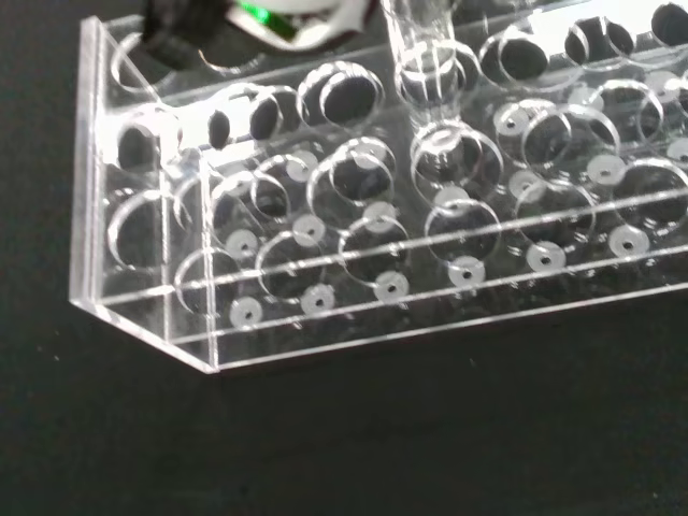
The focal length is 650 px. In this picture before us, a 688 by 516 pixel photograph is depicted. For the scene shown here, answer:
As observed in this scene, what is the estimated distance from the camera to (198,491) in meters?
0.201

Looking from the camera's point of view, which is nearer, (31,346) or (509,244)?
(509,244)

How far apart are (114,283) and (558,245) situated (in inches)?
5.03

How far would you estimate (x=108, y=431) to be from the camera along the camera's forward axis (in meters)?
0.213

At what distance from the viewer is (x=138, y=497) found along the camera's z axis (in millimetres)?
204

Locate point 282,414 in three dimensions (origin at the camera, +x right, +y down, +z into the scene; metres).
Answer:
(-0.020, 0.048, 0.204)

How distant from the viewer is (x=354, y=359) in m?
0.205

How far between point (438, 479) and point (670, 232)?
9.9 cm

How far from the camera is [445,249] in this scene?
20.8cm

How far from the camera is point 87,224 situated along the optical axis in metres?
0.154

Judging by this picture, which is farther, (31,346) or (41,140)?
(41,140)

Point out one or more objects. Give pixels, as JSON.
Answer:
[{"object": "test tube", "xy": [427, 59]}]

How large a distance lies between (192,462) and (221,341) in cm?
3.8

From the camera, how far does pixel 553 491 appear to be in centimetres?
18.2

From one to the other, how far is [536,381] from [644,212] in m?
0.061

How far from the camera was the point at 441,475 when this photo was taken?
18.9 centimetres

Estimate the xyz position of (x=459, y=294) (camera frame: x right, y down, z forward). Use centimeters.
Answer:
(3.5, 1.1, 20.3)

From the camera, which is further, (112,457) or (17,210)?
(17,210)
